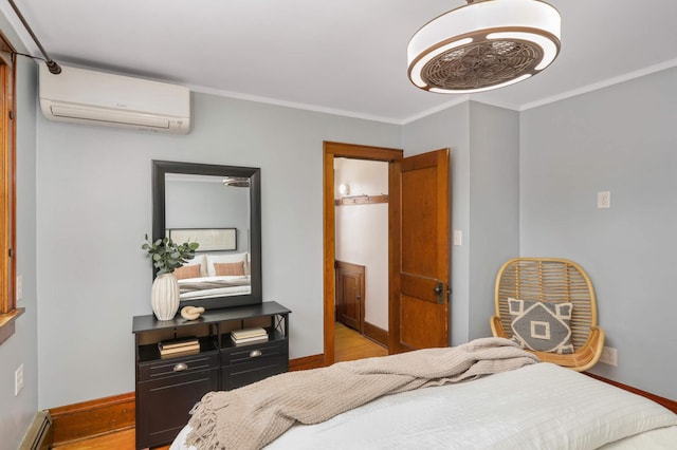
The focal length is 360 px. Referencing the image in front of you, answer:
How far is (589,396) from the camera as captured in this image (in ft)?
4.68

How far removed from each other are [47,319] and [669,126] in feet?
14.1

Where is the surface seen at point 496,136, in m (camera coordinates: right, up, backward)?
(1.39, 0.78, -3.19)

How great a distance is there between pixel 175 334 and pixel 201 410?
147 centimetres

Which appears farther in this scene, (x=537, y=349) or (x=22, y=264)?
(x=537, y=349)

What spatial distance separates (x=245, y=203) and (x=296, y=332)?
1.21 metres

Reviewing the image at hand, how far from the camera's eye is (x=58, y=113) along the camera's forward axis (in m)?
2.20

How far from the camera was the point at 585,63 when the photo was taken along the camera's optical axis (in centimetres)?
243

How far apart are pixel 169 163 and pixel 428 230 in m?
2.16

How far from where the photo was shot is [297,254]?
3.19 metres

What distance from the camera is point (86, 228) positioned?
243 cm

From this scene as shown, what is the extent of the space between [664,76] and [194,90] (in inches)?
131

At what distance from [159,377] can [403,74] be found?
258 cm

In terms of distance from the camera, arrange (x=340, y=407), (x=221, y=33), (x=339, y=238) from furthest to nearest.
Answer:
(x=339, y=238)
(x=221, y=33)
(x=340, y=407)

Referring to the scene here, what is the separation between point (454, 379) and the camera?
1.60 meters

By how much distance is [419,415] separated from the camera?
128cm

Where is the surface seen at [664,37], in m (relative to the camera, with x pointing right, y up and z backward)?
(1.88, 1.08, -2.09)

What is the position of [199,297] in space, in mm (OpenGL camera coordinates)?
(-1056, -550, -2752)

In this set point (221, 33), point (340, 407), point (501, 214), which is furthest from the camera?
point (501, 214)

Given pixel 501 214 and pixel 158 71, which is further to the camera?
pixel 501 214

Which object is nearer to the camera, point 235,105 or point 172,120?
point 172,120

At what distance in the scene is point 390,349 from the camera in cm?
371

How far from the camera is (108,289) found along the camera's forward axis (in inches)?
98.3
